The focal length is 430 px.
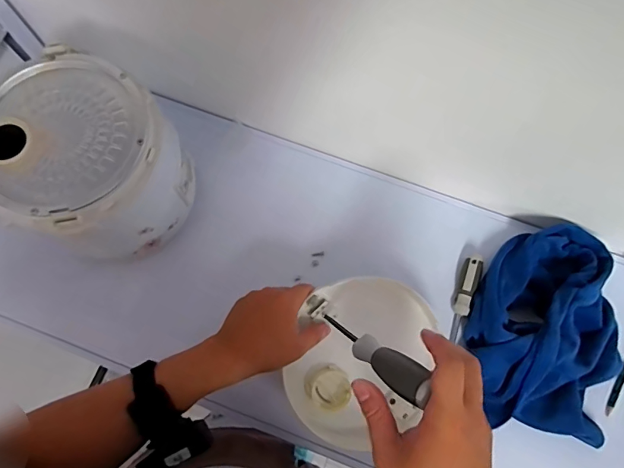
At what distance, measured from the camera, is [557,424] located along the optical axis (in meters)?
0.535

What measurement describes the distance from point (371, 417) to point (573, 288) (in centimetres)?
36.0

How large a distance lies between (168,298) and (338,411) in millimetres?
589

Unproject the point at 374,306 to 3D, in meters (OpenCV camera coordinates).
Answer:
(0.082, 0.094, 0.550)

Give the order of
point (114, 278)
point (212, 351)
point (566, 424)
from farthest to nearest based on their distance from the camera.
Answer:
1. point (114, 278)
2. point (566, 424)
3. point (212, 351)

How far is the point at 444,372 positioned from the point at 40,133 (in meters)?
0.468

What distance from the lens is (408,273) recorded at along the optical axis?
60.9 cm

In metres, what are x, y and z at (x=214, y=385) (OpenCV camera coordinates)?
(-0.099, 0.153, 0.426)

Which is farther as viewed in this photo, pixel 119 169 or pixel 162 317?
pixel 162 317

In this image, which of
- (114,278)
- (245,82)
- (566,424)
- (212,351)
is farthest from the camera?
(114,278)

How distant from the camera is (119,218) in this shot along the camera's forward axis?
0.467 meters

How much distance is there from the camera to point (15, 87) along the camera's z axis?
0.482 metres

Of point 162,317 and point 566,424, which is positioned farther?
point 162,317

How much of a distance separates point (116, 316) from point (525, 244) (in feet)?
2.644

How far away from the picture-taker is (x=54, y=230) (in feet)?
1.441

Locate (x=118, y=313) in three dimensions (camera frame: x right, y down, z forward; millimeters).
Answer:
(-419, 174, 919)

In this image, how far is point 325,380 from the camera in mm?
529

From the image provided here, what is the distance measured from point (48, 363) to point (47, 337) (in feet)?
0.178

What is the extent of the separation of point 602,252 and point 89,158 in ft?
2.140

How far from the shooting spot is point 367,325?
54.5 cm

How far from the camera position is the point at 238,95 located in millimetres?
649

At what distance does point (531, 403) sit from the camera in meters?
0.550

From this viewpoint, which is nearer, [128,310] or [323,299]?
[323,299]
